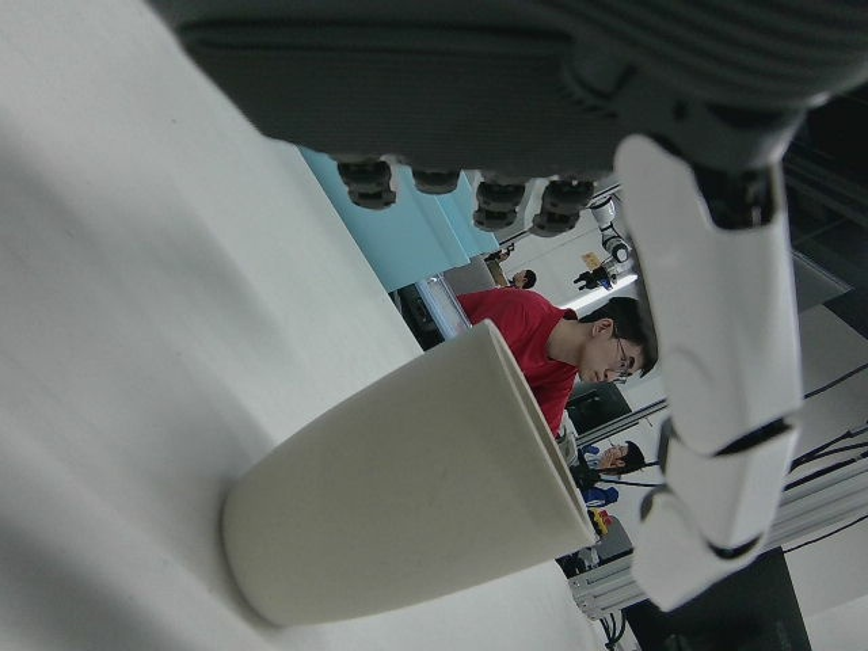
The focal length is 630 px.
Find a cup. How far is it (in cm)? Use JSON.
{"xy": [407, 495], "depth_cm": 17.4}
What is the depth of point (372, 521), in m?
0.177
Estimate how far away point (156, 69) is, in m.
0.328
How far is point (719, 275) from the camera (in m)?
0.076
